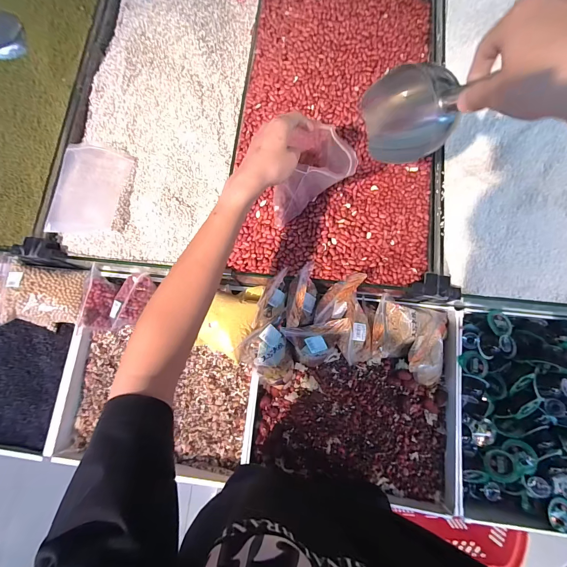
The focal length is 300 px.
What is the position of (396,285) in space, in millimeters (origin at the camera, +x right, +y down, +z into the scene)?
(219, 3, 584)

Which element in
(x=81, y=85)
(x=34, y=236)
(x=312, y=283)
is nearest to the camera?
(x=312, y=283)

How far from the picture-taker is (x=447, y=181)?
1.973 feet

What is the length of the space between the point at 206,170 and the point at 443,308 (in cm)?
60.5

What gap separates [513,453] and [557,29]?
713mm

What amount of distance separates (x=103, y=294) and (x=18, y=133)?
1.414ft

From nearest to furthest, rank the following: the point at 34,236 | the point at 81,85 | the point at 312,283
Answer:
the point at 312,283 < the point at 34,236 < the point at 81,85

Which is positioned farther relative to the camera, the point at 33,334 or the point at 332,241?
the point at 33,334

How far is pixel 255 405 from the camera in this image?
62.9cm

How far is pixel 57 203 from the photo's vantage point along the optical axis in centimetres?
64.4

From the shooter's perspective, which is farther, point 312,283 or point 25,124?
point 25,124

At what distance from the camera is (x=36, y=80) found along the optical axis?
27.79 inches

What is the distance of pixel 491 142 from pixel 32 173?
0.991m

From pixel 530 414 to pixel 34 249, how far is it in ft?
3.552

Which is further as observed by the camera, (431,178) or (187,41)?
(187,41)

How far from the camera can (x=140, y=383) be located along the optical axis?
10.65 inches

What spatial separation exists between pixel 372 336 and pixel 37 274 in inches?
28.18

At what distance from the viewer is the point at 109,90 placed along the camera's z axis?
0.702 metres

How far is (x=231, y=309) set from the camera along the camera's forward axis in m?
0.581

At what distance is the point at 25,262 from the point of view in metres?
0.671

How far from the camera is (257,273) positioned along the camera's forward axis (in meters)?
0.598

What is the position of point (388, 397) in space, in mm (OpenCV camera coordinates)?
(226, 246, 651)

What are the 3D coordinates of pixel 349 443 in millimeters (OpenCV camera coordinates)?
(142, 344, 648)
